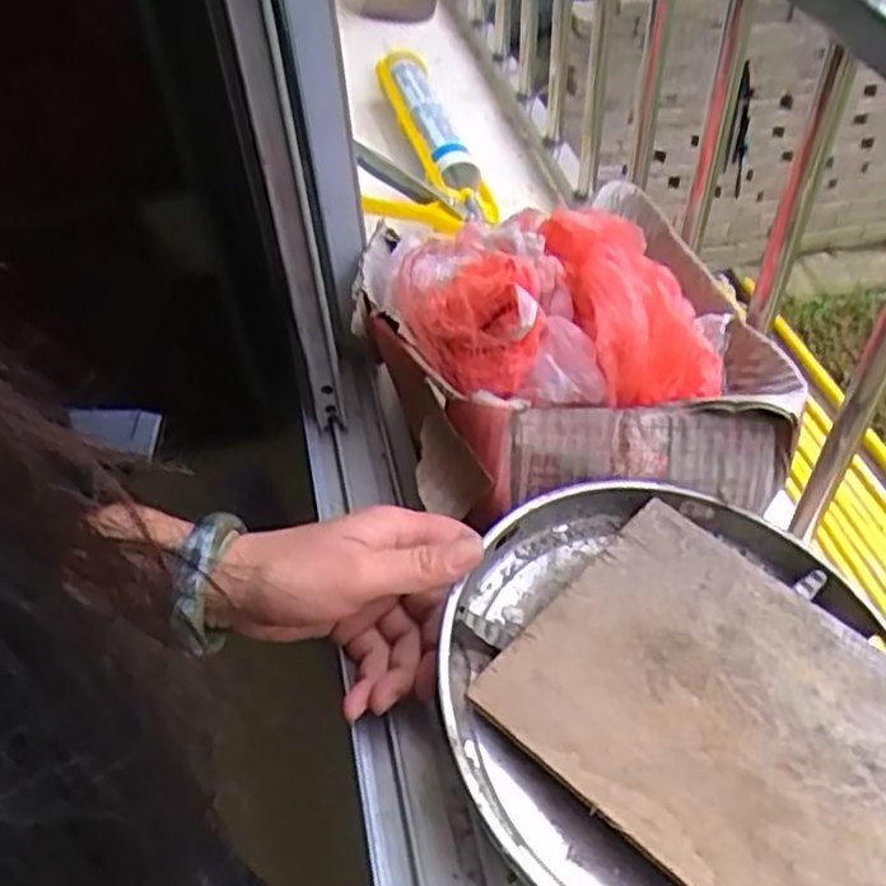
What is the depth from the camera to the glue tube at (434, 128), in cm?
82.3
